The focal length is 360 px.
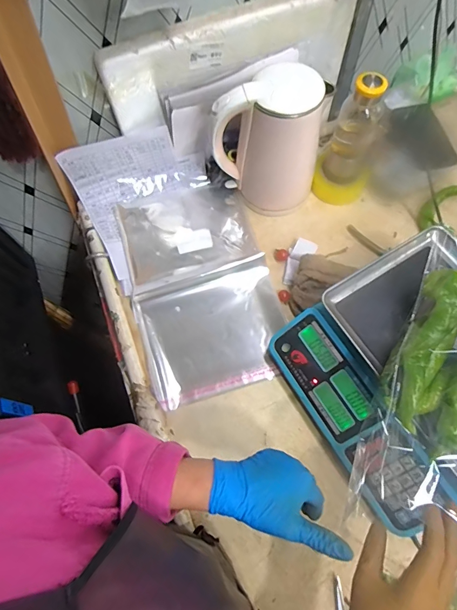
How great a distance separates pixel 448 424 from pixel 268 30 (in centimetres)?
64.1

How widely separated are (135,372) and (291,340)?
26.6 cm

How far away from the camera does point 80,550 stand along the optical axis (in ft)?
0.808

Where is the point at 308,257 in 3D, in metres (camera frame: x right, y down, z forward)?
(0.140, -0.084, 0.640)

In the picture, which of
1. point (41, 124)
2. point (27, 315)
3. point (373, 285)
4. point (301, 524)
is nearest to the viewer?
point (301, 524)

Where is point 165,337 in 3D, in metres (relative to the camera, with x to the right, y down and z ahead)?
(-0.113, 0.058, 0.651)

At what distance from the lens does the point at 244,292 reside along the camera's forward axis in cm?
67.4

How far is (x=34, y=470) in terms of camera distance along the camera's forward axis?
25.1 centimetres

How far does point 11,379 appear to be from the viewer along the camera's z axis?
0.545 m

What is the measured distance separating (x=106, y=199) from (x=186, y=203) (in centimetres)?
16.6

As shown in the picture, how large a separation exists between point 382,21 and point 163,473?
2.869 feet

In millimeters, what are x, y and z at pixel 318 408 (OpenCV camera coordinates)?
(140, 160, 563)

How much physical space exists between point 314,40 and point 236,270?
0.424 metres

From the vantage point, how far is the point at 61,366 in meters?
0.735

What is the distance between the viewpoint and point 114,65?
0.542 meters

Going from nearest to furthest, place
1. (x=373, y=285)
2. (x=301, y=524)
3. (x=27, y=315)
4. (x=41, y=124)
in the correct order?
(x=301, y=524), (x=373, y=285), (x=41, y=124), (x=27, y=315)

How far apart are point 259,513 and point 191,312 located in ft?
1.233

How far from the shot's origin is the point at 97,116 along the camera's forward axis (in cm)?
64.4

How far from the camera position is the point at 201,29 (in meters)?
0.561

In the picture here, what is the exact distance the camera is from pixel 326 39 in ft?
2.116

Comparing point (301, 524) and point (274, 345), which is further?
point (274, 345)

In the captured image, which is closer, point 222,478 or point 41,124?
point 222,478

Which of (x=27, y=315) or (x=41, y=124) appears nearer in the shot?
(x=41, y=124)
